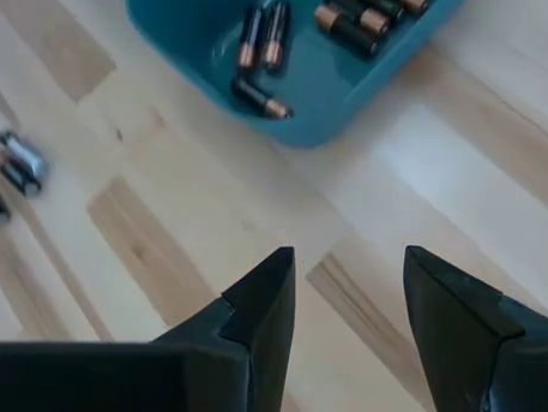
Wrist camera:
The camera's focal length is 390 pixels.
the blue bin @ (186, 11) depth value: 251 millimetres
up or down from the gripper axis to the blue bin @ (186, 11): up
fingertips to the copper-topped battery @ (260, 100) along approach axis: 171 millimetres
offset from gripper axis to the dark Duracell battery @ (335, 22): right: 6 millimetres, then up: 76 millimetres
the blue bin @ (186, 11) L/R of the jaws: left
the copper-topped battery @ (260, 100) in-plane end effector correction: left: 44 millimetres, then up: 27 millimetres
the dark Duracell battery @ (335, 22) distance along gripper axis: 188 millimetres
